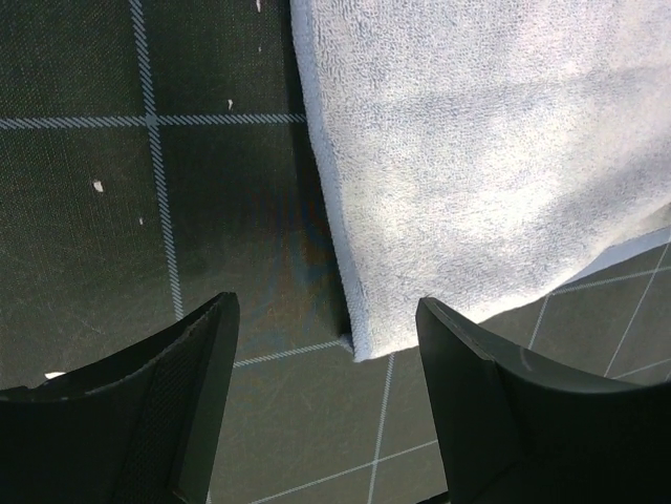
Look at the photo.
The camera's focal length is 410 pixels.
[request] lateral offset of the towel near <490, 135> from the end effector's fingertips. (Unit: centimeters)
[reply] Best guess: 7.3 cm to the right.
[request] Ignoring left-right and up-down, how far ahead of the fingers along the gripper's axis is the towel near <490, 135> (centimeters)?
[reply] Roughly 7.6 cm.
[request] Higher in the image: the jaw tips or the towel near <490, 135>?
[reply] The towel near <490, 135> is higher in the image.
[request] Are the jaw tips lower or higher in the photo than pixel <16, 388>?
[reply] In the photo, the jaw tips appear higher than pixel <16, 388>.
